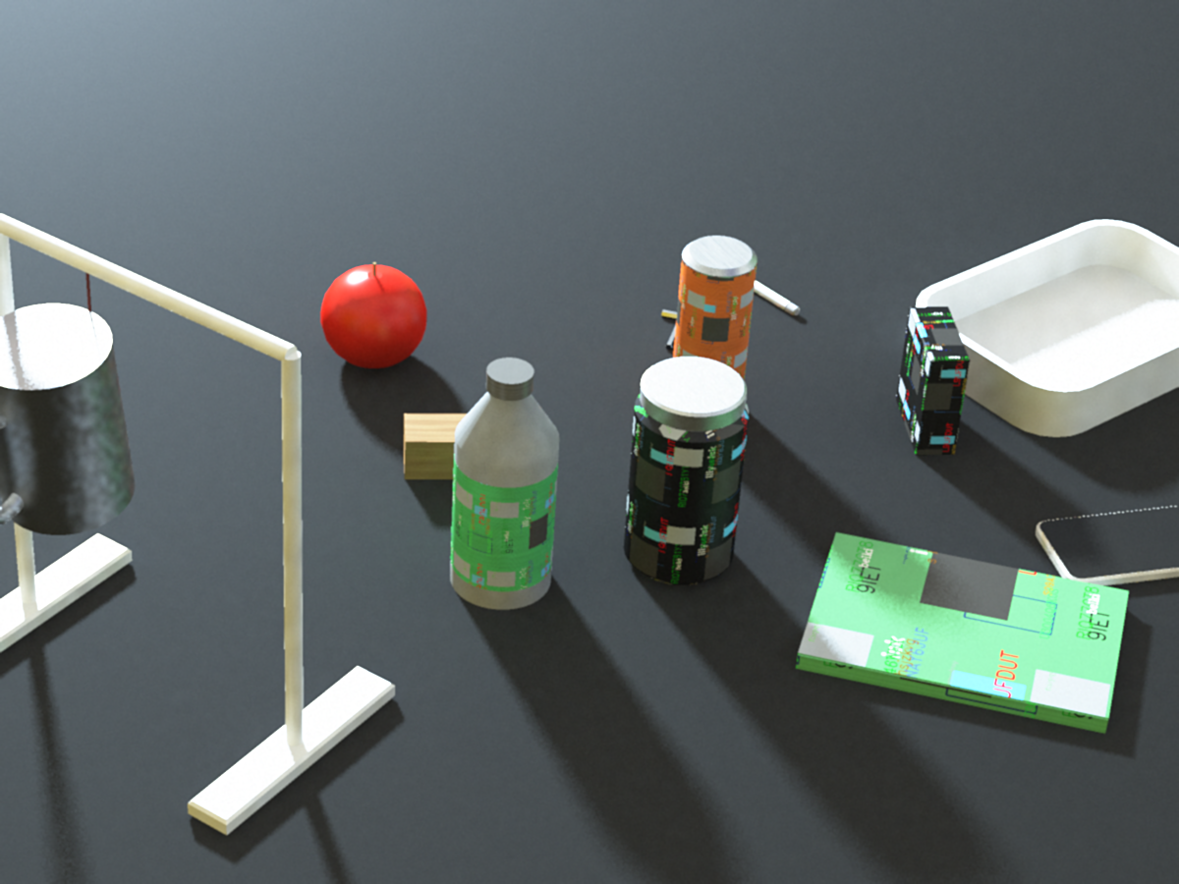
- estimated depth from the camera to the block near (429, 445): 186 cm
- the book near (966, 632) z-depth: 175 cm
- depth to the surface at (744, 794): 162 cm
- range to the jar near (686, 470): 173 cm
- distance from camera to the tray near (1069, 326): 208 cm
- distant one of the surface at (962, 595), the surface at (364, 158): the surface at (364, 158)
